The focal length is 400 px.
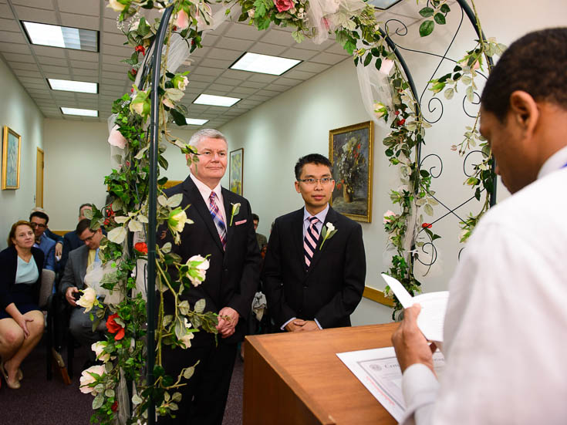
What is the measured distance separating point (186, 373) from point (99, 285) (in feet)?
1.52

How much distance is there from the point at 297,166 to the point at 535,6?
2040mm

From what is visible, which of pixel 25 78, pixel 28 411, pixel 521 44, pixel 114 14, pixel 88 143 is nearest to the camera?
pixel 521 44

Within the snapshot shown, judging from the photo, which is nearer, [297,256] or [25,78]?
[297,256]

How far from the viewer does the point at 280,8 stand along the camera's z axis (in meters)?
1.65

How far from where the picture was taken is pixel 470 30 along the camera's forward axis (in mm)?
3309

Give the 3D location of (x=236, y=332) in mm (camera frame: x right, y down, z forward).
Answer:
(-261, 661, 2204)

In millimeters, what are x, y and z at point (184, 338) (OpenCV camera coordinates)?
(-347, 444, 1394)

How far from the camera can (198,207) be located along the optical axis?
83.7 inches

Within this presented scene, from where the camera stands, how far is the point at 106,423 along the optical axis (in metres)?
1.49

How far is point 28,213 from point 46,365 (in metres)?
4.22

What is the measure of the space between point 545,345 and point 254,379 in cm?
86

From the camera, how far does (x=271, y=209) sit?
7.27 meters

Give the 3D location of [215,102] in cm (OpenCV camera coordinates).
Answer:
(-130, -210, 758)

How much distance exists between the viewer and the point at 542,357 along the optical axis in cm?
50

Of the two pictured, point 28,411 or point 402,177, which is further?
point 28,411

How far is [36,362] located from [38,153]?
6.09 m

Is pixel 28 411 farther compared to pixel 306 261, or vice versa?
pixel 28 411

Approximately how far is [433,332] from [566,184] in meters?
0.48

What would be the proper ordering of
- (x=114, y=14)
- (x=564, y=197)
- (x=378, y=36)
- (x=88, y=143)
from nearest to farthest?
(x=564, y=197) < (x=378, y=36) < (x=114, y=14) < (x=88, y=143)

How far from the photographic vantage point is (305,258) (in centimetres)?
232

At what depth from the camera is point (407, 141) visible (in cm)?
225

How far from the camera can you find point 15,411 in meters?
2.97
